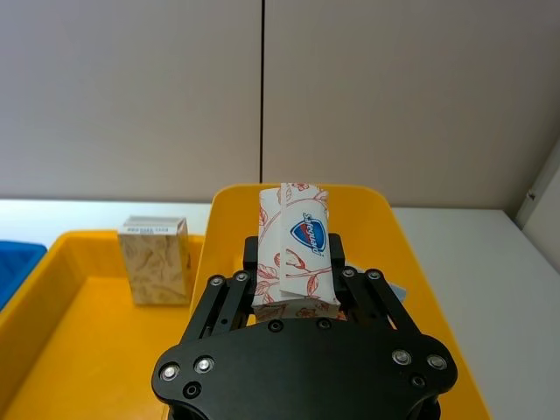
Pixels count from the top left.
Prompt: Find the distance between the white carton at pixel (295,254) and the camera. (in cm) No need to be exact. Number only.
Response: 16

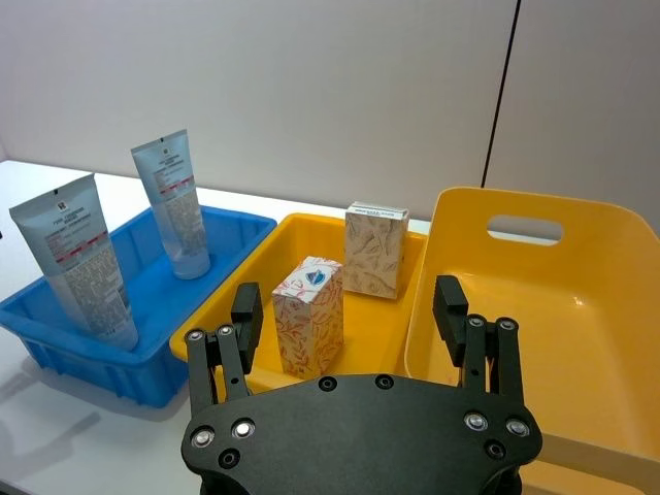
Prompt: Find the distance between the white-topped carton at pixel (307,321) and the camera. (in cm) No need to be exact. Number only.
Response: 33

